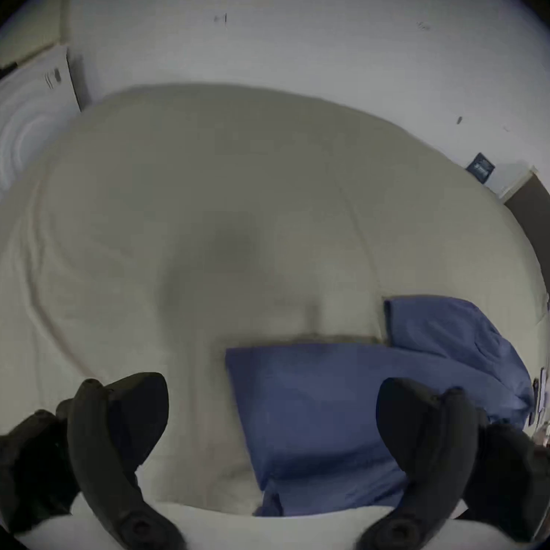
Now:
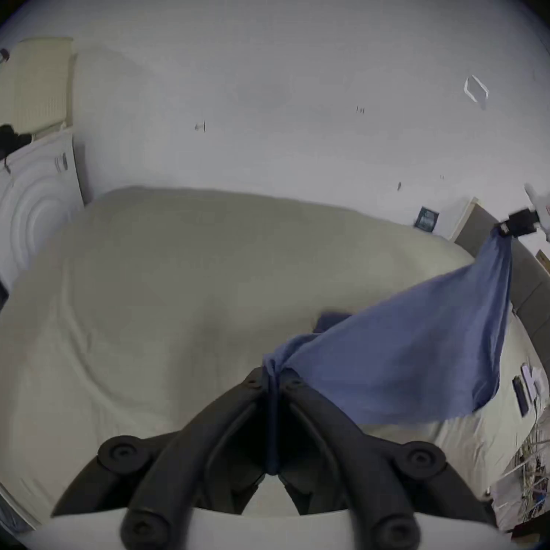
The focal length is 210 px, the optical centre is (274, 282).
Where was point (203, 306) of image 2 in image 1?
[187, 197]
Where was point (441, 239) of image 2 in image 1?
[492, 197]
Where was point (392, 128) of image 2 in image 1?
[458, 56]
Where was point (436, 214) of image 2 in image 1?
[491, 167]
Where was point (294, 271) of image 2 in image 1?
[332, 168]
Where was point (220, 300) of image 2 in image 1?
[216, 191]
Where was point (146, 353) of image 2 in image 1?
[94, 268]
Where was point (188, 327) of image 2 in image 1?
[158, 227]
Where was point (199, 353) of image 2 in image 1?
[167, 268]
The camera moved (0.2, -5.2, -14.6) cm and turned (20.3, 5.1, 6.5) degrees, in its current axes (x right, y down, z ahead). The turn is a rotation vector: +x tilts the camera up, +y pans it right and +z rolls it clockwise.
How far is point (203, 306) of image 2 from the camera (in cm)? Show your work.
Same point in image 1: (187, 197)
Lens distortion: too large to triangulate
Depth by eye ≈ 39.0 cm
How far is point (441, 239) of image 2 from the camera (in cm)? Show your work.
Same point in image 1: (492, 197)
Lens distortion: too large to triangulate
Depth by eye ≈ 100.5 cm
